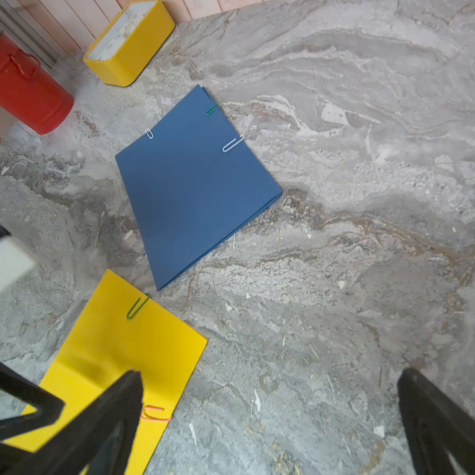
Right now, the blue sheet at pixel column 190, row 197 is 24.1 cm from the gripper tips.
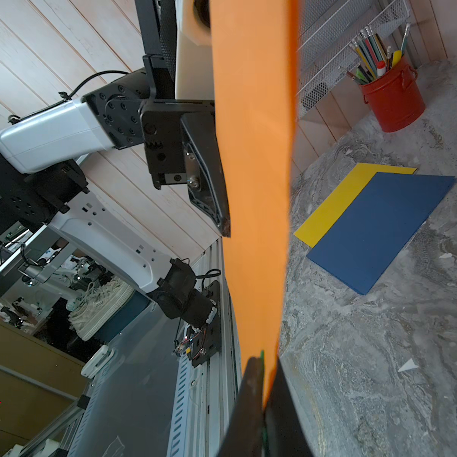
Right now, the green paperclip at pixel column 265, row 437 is 2.9 cm from the gripper tips.
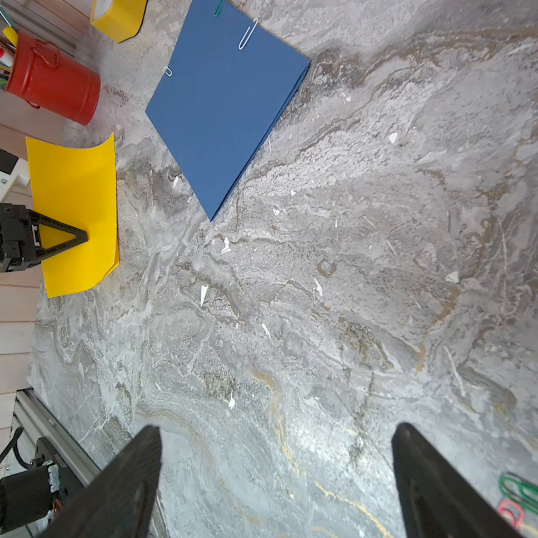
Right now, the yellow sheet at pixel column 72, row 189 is 44.7 cm from the gripper tips.
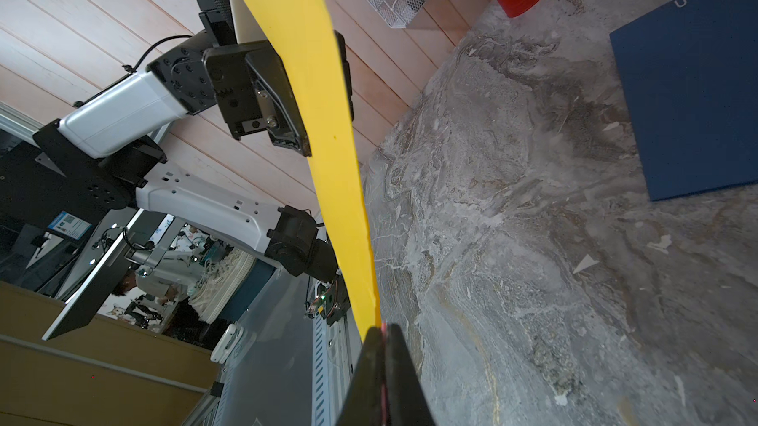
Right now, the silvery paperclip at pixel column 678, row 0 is 42.3 cm from the gripper tips.
